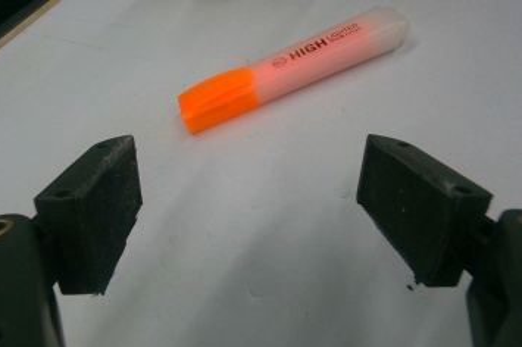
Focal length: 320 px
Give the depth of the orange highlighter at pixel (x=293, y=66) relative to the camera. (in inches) That's 6.3 in.
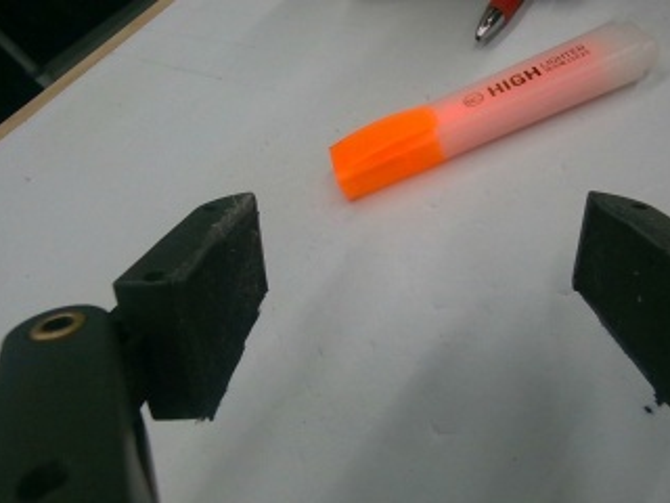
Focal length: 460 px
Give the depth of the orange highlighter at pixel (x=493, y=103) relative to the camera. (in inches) That's 6.3 in.
